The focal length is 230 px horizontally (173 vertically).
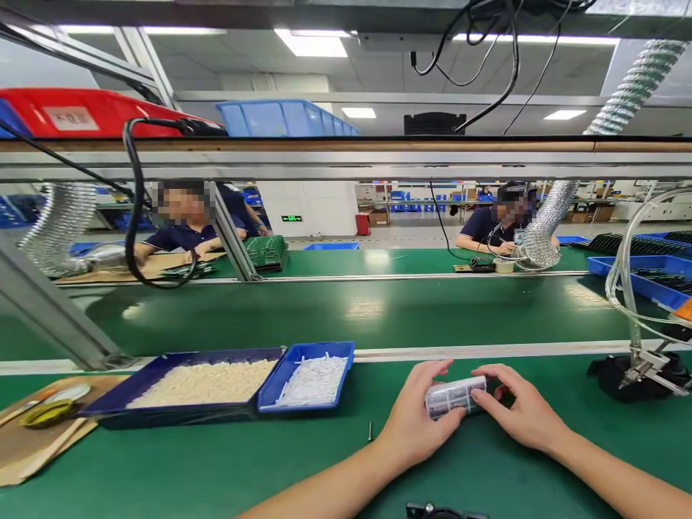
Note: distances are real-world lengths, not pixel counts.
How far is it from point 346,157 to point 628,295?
0.490 meters

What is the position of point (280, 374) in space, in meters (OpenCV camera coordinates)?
(-0.104, 0.266, 0.455)

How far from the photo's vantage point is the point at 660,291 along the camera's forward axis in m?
0.404

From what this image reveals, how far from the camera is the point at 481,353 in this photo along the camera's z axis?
401 millimetres

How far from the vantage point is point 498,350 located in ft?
1.315

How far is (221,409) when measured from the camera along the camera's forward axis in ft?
1.353

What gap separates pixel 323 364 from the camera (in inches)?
18.93

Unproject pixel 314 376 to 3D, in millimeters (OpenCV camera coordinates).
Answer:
(-52, 287, 459)

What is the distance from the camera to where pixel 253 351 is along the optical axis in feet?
1.742

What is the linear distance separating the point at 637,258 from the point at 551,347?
0.711 metres

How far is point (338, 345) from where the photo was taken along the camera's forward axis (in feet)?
1.573

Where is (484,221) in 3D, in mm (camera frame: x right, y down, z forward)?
(758, -289, 1103)

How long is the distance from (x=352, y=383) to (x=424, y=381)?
19.4 cm

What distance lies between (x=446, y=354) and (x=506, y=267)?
580 mm

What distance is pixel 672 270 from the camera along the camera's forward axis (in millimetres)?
520

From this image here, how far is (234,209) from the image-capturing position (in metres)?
2.187
